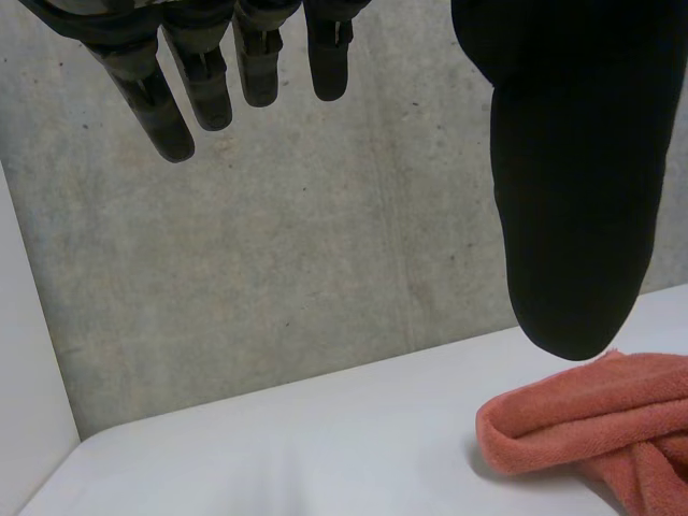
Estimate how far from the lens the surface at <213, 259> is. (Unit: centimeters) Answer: 68.1 cm
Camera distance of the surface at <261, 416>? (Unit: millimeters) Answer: 618 mm
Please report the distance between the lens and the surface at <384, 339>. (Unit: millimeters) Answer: 742 mm
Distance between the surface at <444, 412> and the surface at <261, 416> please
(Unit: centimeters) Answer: 26.3 cm
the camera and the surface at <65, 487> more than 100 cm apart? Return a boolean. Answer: False
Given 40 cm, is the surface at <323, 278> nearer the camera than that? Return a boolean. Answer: False
